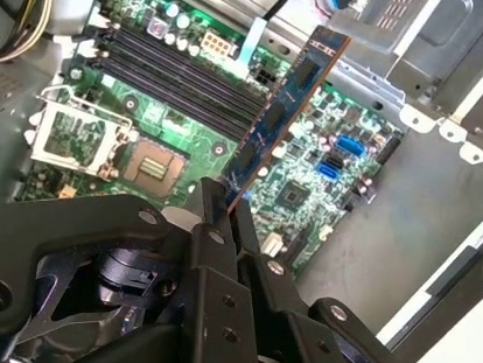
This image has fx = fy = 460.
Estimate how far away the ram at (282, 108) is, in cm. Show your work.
Real span ~ 5.9 cm
Endpoints: (228, 188), (334, 32)
Span in pixels = sqrt((334 - 228)**2 + (188 - 32)**2) = 189 px
Distance from the camera = focal length * real span / span in pixels = 460 * 5.9 / 189 = 14.4 cm
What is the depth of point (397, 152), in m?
0.353
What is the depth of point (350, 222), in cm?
37.4
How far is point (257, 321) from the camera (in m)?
0.111
